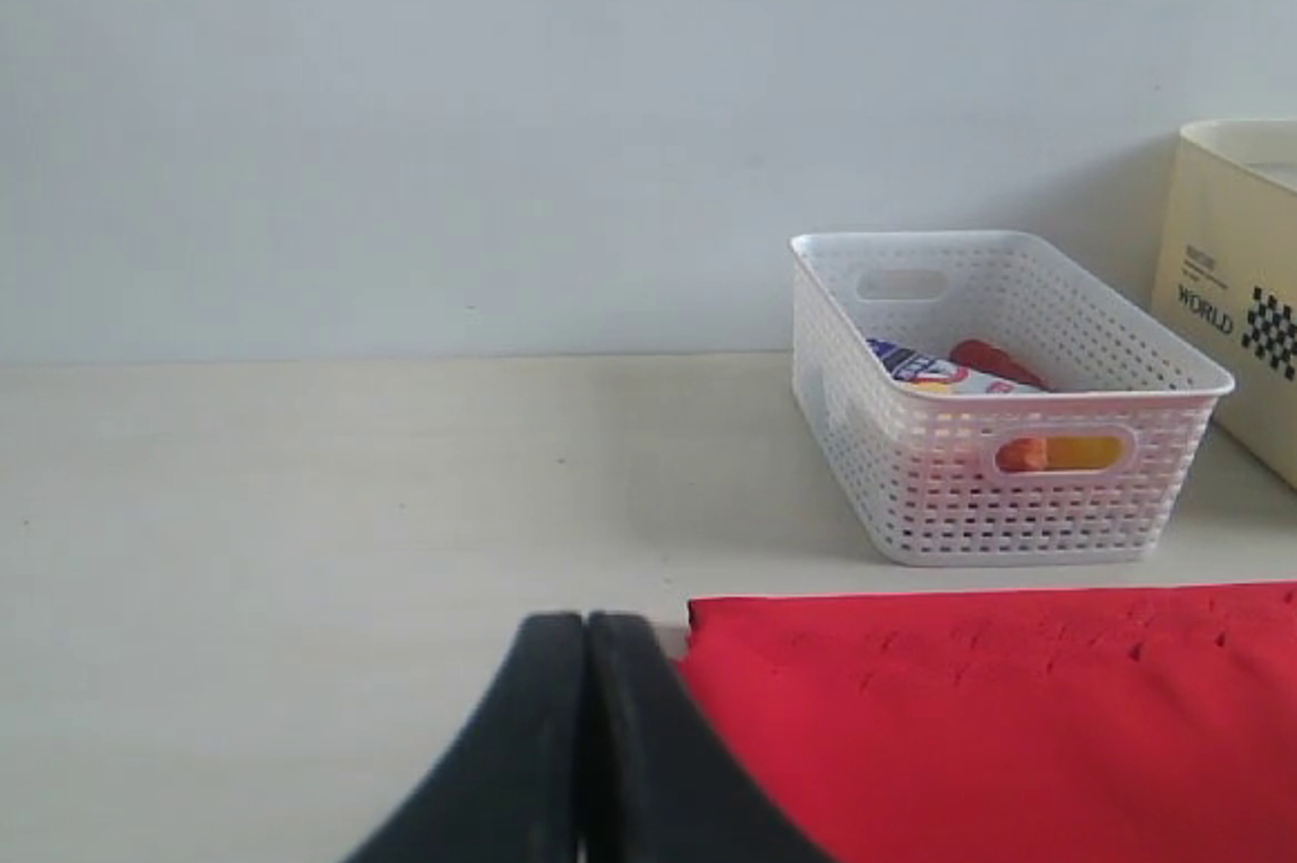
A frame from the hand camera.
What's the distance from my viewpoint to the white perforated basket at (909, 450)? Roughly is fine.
About 45 cm from the camera.
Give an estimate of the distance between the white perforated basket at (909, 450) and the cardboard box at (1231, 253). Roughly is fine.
About 25 cm.
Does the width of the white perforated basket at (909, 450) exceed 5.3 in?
Yes
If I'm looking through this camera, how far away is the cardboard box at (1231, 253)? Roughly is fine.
Depth: 57 cm.
